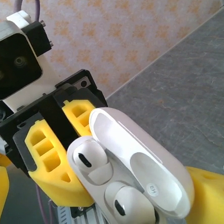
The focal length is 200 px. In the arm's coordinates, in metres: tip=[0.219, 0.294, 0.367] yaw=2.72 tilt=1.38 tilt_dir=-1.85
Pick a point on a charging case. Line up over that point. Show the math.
Charging case: at (103, 186)
Going straight down, the gripper lands at: (91, 175)
Gap right in the image ~ 0.004 m
Gap up in the image ~ -0.005 m
Image right, in the arm's axes = (cos(yaw), sin(yaw)) = (cos(2.72), sin(2.72)) = (-0.912, 0.409)
Image up, in the arm's axes = (-sin(yaw), cos(yaw)) = (-0.409, -0.912)
Move = gap right * image right + gap up * image up = 0.004 * (-0.912, 0.409) + (-0.005) * (-0.409, -0.912) = (-0.002, 0.006) m
New position = tip + move = (0.219, 0.294) + (-0.002, 0.006) = (0.217, 0.300) m
Distance to move = sqrt((-0.002)**2 + 0.006**2) = 0.006 m
Lined up before the move (within 0.02 m)? 0.006 < 0.02, so yes
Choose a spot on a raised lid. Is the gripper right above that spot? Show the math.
Raised lid: at (139, 148)
Going straight down, the gripper lands at: (91, 175)
Gap right in the image ~ 0.028 m
Gap up in the image ~ 0.001 m
Image right, in the arm's axes = (cos(yaw), sin(yaw)) = (cos(2.72), sin(2.72)) = (-0.912, 0.409)
Image up, in the arm's axes = (-sin(yaw), cos(yaw)) = (-0.409, -0.912)
Move = gap right * image right + gap up * image up = 0.028 * (-0.912, 0.409) + 0.001 * (-0.409, -0.912) = (-0.026, 0.011) m
New position = tip + move = (0.219, 0.294) + (-0.026, 0.011) = (0.193, 0.305) m
Distance to move = sqrt((-0.026)**2 + 0.011**2) = 0.028 m
Lined up (within 0.02 m)? 0.028 >= 0.02, so no
